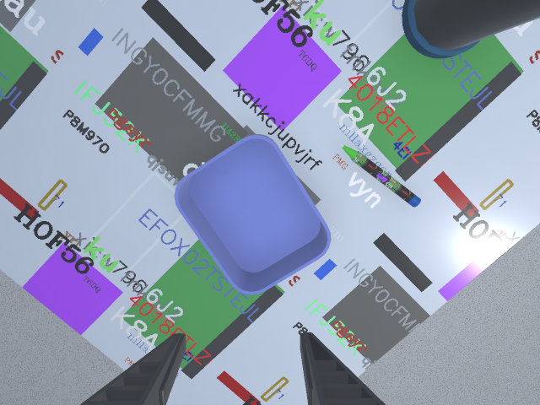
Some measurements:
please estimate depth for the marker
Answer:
about 0.410 m
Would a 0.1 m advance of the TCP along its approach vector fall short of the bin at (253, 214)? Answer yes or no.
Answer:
yes
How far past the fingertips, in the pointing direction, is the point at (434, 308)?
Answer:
about 0.295 m
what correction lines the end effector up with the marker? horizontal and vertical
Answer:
0.141 m right, then 0.023 m up
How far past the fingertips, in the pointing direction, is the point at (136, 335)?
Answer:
about 0.295 m
